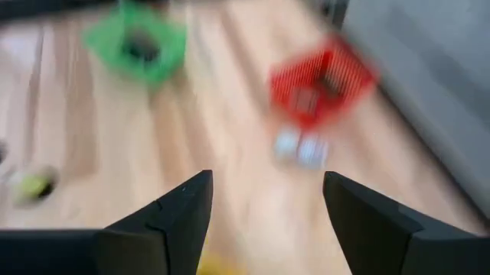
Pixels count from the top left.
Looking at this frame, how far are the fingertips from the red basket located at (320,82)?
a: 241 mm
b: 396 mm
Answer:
b
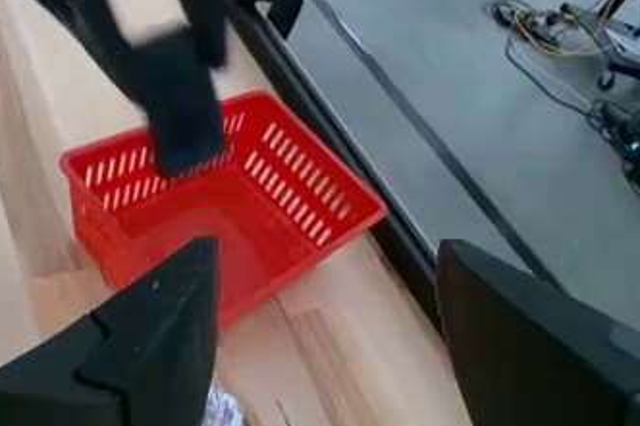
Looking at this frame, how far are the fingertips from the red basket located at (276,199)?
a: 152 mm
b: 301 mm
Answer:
b
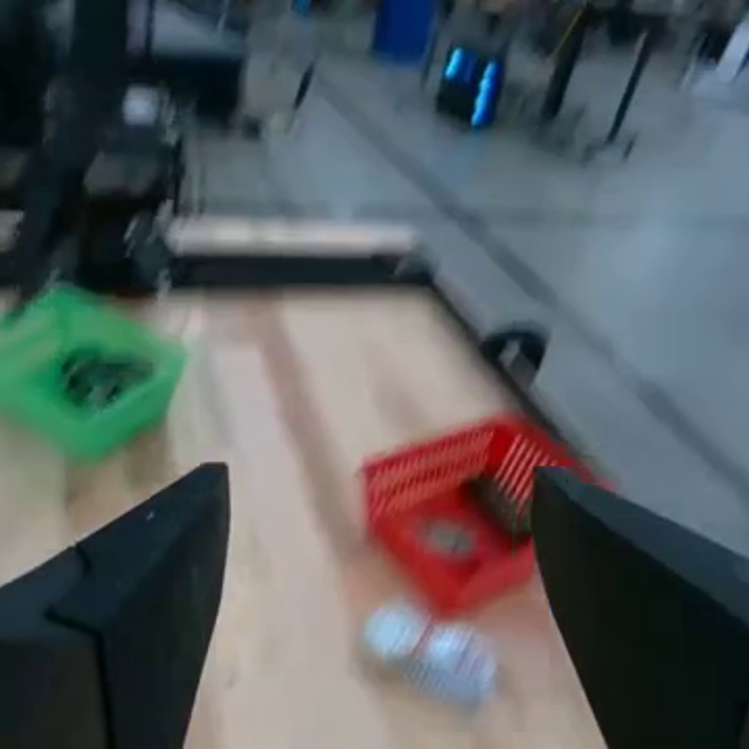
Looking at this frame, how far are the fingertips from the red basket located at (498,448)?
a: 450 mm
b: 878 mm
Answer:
a
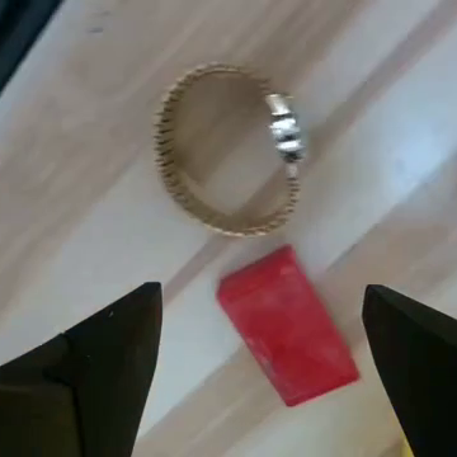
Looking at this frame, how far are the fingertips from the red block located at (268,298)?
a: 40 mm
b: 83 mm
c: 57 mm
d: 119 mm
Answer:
c
